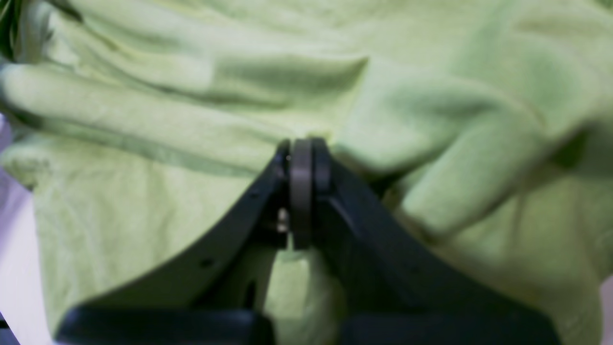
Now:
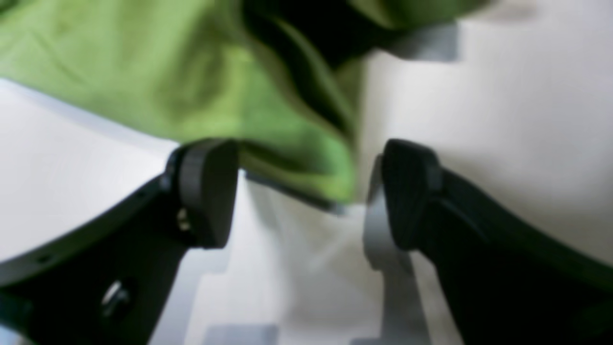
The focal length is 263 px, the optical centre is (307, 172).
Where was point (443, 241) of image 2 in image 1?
on the gripper
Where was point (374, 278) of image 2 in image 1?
out of view
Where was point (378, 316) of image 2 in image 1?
out of view
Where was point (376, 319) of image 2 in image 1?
out of view
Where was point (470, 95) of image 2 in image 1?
out of view
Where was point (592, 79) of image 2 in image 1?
out of view
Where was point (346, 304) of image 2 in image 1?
out of view
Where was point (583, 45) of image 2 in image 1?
out of view
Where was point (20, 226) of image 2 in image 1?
out of view
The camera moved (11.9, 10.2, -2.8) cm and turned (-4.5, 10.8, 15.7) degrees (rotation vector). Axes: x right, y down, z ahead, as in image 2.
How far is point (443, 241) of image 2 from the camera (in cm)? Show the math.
Match in image 1: it moves with the camera, so can't triangulate
Estimated depth ≈ 6.9 cm
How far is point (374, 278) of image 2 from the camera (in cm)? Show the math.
Match in image 1: out of view, so can't triangulate
Estimated depth ≈ 12.2 cm
